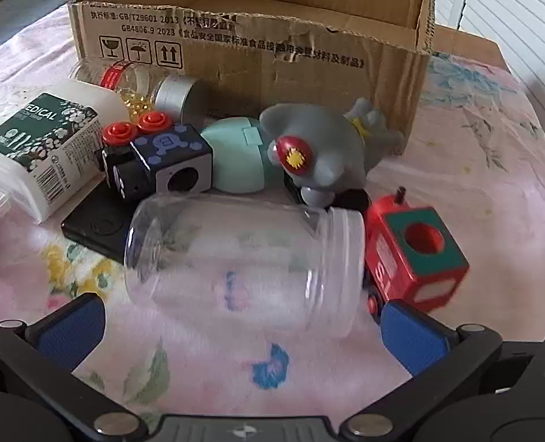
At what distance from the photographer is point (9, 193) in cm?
21.0

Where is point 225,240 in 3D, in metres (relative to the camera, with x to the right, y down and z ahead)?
(-0.018, 0.007, 0.162)

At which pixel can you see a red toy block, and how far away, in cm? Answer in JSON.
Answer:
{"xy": [418, 258], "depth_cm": 15.7}

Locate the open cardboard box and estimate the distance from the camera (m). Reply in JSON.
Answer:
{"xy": [259, 36], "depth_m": 0.238}

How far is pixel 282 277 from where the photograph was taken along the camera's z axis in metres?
0.159

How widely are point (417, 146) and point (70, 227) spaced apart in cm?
22.9

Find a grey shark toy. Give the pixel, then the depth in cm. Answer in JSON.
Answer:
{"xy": [317, 151], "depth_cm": 19.4}

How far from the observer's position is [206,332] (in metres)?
0.182

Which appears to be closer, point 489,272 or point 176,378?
point 176,378

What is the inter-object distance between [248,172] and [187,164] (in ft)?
0.120

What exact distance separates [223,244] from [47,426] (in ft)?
0.369

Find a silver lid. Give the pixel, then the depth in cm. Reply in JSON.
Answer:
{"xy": [179, 97], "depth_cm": 24.4}

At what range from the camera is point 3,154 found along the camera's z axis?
0.643ft

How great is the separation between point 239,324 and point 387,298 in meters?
0.065

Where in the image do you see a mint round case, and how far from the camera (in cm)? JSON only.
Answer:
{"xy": [239, 157], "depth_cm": 23.4}

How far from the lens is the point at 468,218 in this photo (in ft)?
0.786

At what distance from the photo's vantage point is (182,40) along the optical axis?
10.09 inches

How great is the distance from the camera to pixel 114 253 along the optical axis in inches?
7.90

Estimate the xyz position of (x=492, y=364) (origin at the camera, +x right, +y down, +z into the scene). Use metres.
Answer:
(0.048, 0.031, 0.080)

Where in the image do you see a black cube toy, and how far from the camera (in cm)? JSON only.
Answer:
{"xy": [158, 163], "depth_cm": 20.1}

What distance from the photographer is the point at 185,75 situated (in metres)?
0.256

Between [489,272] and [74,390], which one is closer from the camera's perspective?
[74,390]

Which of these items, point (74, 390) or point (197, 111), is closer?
point (74, 390)
